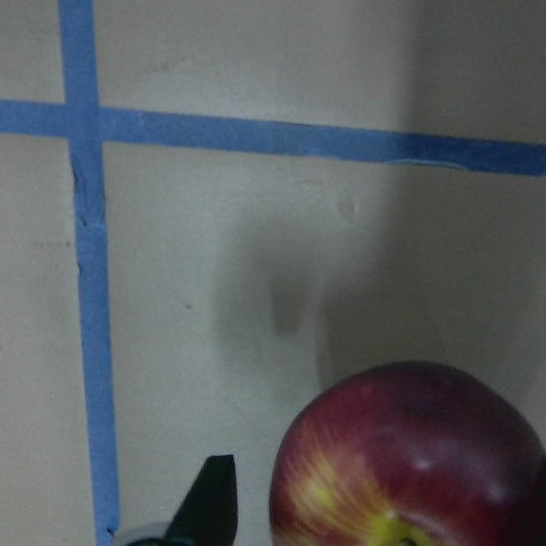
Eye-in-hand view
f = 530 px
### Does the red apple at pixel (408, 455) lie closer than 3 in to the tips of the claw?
yes

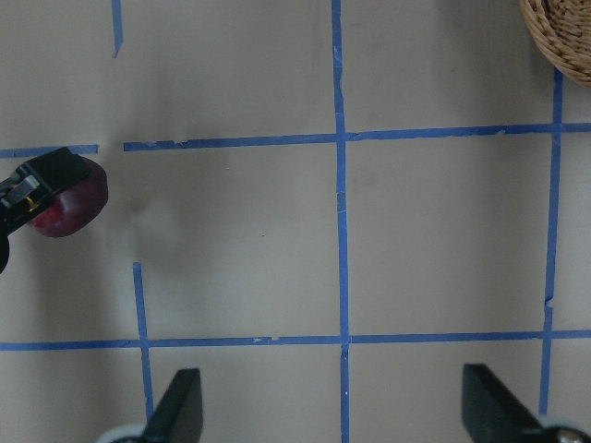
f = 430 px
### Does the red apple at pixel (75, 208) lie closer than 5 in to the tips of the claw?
no

